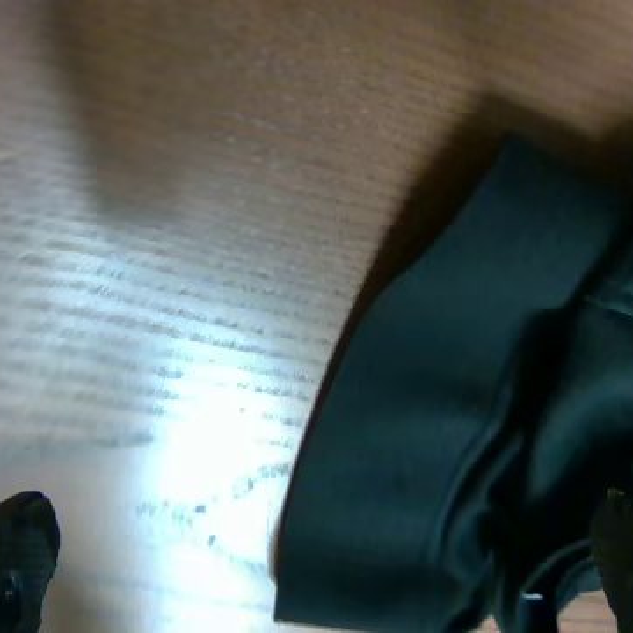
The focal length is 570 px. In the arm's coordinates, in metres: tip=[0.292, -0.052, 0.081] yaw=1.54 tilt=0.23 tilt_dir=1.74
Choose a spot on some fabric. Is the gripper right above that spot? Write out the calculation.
Fabric: at (625, 343)
Going straight down, the gripper lands at: (256, 306)
Offset right in the image ≈ 0.104 m
Offset up in the image ≈ -0.004 m
Image right, in the arm's axes = (cos(yaw), sin(yaw)) = (cos(1.54), sin(1.54)) = (0.031, 1.000)
Image up, in the arm's axes = (-sin(yaw), cos(yaw)) = (-1.000, 0.031)
Move = offset right × image right + offset up × image up = 0.104 × (0.031, 1.000) + (-0.004) × (-1.000, 0.031) = (0.007, 0.104) m
Goal = tip + move = (0.292, -0.052) + (0.007, 0.104) = (0.299, 0.052) m
Distance to move = √(0.007² + 0.104²) = 0.104 m
Lined up (within 0.02 m)? 0.104 ≥ 0.02, so no
